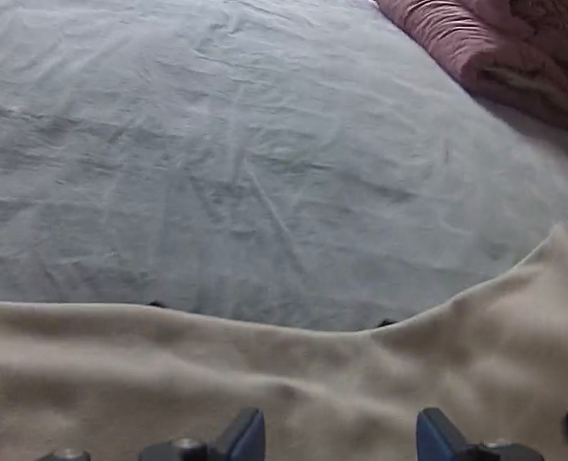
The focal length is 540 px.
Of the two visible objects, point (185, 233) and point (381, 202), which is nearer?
point (185, 233)

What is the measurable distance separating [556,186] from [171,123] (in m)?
0.443

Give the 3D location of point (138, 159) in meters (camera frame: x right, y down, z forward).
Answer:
(-0.115, -0.057, 0.415)

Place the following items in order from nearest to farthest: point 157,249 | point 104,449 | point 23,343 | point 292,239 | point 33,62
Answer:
point 104,449 → point 23,343 → point 157,249 → point 292,239 → point 33,62

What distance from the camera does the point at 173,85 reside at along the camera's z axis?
21.86 inches

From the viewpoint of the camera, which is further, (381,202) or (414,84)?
(414,84)

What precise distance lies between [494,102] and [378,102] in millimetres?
289

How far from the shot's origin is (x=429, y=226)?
43.3cm

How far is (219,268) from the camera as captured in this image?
0.329 m

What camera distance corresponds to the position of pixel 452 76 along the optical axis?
87.0 cm

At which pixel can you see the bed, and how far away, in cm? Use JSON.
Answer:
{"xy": [129, 110], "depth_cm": 48.5}

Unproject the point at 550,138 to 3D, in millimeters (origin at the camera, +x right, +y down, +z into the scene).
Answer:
(409, -153, 763)

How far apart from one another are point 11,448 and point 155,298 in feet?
0.428

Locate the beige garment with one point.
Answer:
[217,399]

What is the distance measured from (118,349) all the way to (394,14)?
42.89 inches

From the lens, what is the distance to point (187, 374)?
0.722 ft

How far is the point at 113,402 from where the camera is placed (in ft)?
0.671

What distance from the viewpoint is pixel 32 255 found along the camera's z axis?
30.0 centimetres

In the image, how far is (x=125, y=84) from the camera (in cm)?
53.2
